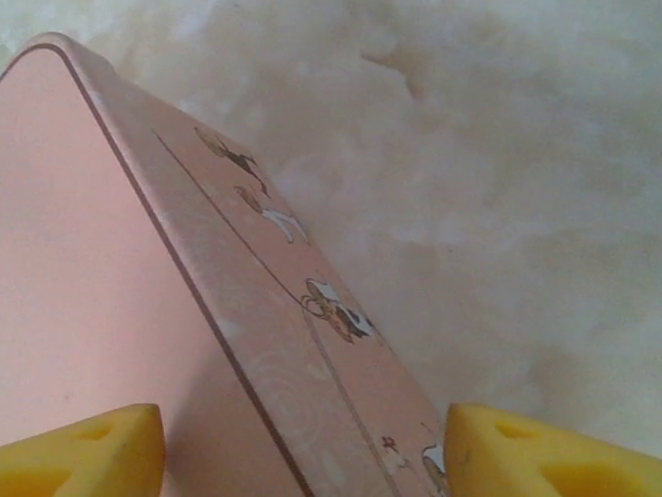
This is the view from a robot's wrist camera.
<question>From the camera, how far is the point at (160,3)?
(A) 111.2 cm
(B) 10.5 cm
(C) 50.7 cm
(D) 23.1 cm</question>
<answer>(D) 23.1 cm</answer>
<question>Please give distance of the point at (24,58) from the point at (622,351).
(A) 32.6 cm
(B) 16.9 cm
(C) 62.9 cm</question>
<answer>(B) 16.9 cm</answer>
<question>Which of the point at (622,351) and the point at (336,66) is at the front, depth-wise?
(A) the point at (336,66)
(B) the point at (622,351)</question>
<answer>(B) the point at (622,351)</answer>
